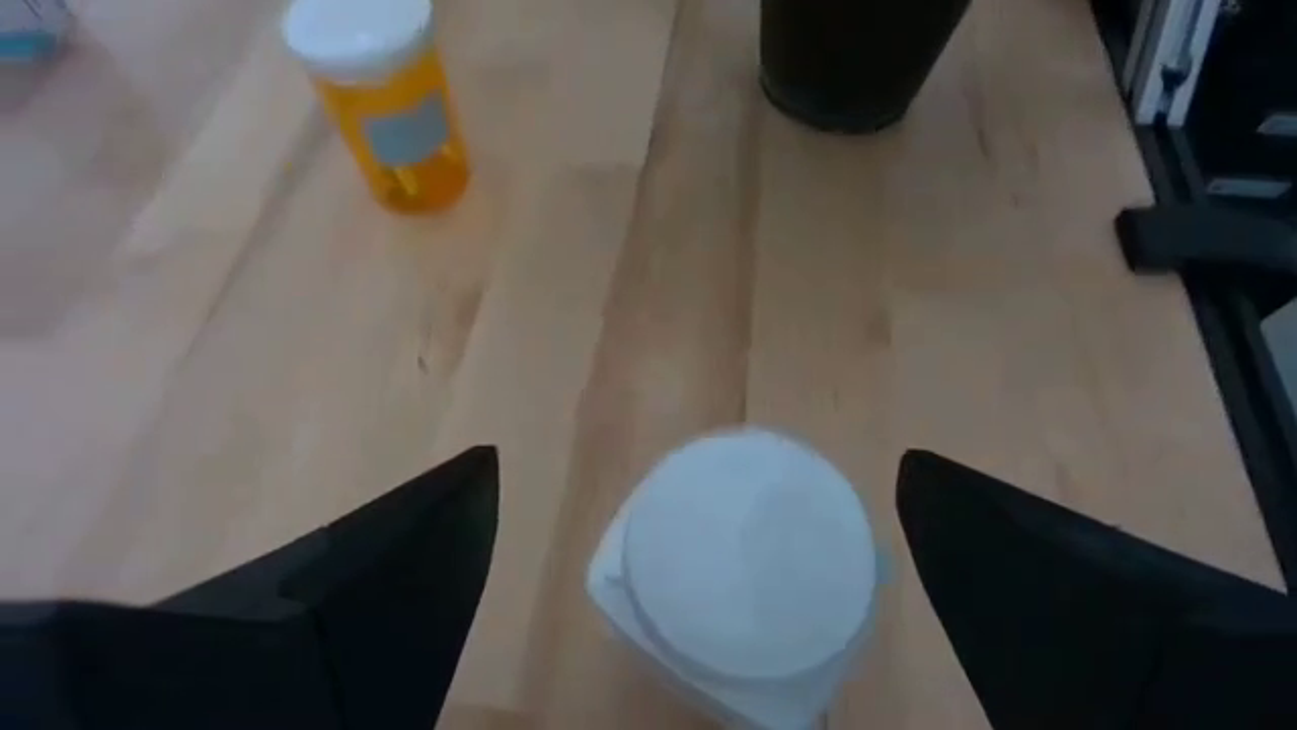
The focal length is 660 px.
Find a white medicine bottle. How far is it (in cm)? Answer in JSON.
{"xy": [748, 558], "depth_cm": 10.1}
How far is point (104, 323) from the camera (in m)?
0.225
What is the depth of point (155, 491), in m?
0.194
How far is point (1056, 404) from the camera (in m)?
0.208
